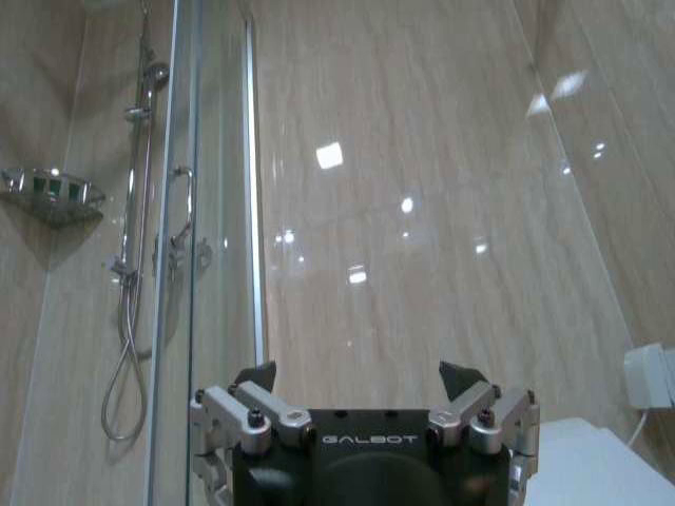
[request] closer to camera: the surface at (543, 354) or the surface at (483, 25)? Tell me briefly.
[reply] Should be the surface at (543, 354).
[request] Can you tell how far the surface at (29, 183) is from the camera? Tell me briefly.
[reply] The camera is 1.27 meters from the surface at (29, 183).
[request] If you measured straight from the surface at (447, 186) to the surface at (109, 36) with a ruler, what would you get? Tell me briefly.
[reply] My estimate is 1.72 meters.
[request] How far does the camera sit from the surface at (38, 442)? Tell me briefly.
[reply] Close to 1.14 meters.
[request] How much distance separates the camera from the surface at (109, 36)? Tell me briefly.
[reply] Around 1.70 meters.
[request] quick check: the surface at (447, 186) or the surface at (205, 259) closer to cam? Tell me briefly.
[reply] Pretty sure it's the surface at (205, 259).
